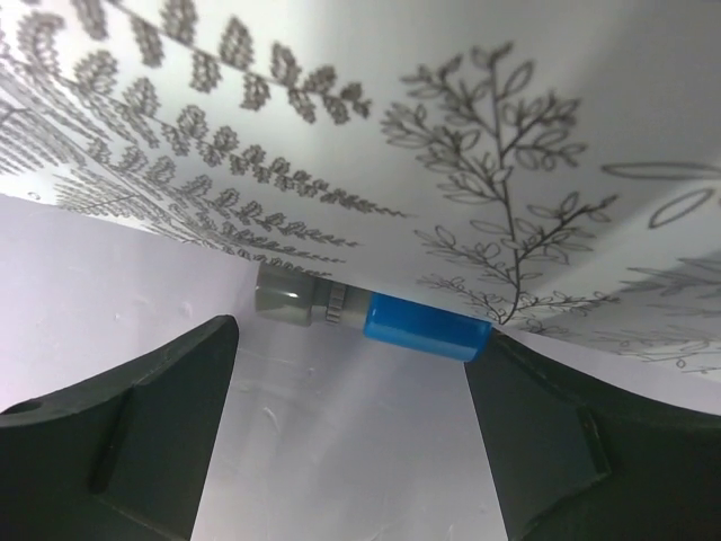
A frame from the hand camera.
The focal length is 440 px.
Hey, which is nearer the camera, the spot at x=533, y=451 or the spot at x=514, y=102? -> The spot at x=514, y=102
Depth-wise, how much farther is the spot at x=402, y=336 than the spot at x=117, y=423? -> 41 millimeters
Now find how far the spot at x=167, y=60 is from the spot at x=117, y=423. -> 63 millimeters
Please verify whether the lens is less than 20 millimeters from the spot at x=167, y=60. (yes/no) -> No
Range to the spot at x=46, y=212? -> 158 millimeters
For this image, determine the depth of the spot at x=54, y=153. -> 75 millimeters
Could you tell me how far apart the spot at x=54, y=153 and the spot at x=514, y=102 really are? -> 76 millimeters
